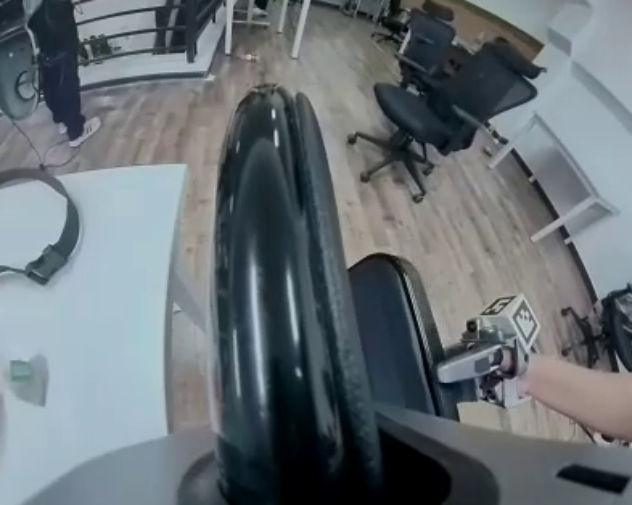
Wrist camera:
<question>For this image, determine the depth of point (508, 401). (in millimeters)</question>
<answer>239 mm</answer>
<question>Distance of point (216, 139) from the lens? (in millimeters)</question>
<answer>1444 mm</answer>
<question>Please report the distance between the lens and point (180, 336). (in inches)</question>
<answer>33.5 in</answer>
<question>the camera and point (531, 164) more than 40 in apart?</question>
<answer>Yep</answer>
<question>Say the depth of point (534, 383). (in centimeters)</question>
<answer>23.6 cm</answer>
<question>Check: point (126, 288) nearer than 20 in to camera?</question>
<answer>Yep</answer>
